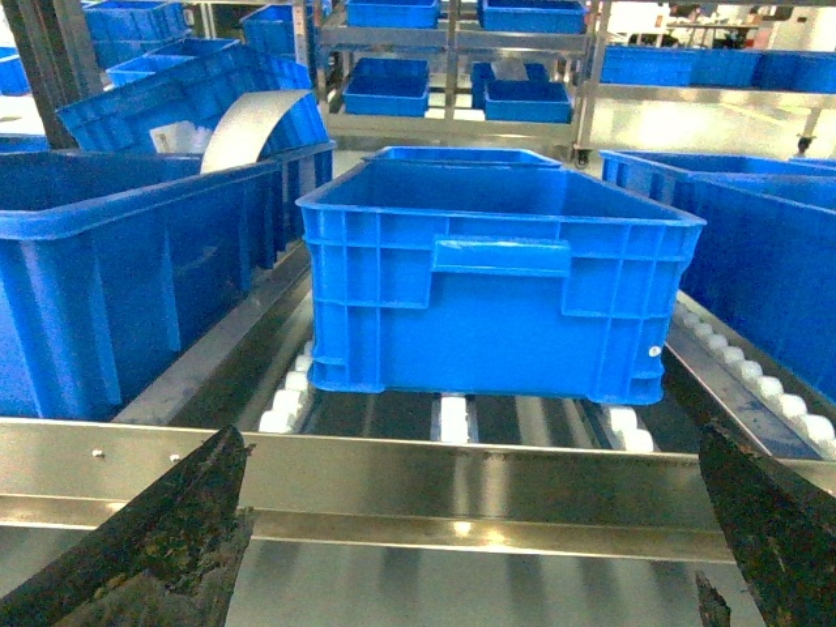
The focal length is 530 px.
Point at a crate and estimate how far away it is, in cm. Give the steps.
Pixel: (465, 280)
Endpoints: (313, 273), (677, 289)
Span in pixels = √((677 − 313)² + (289 − 273)²) = 364 px
Real span ≈ 28.8 cm
Distance = focal length × real span / span in pixels = 530 × 28.8 / 364 = 41.9 cm
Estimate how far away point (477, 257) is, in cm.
38.5
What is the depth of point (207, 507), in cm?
8.2
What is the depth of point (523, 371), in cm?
44.5
